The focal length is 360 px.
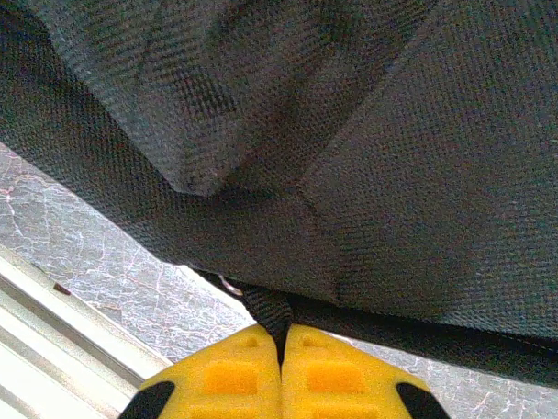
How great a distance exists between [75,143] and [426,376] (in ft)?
0.636

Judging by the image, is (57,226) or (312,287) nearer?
(312,287)

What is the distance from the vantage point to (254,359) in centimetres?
7.2

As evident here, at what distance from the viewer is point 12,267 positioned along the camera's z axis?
202mm

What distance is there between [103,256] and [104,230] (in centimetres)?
1.5

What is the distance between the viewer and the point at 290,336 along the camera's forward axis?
3.23 inches

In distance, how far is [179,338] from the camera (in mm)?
197

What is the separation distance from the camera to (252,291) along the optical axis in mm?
97

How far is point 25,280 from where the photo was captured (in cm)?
20.2

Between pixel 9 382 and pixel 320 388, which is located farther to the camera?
pixel 9 382

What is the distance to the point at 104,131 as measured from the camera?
9.0 centimetres

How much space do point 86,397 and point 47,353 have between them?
0.111 ft

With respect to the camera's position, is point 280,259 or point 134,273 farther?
point 134,273

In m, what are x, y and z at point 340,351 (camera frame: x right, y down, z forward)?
(0.013, 0.030, 0.075)

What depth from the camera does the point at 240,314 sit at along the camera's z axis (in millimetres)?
193

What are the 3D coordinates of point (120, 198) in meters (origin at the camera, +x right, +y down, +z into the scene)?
(-0.040, -0.003, 0.090)

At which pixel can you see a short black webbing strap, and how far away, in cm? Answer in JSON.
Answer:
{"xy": [268, 310], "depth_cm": 9.3}
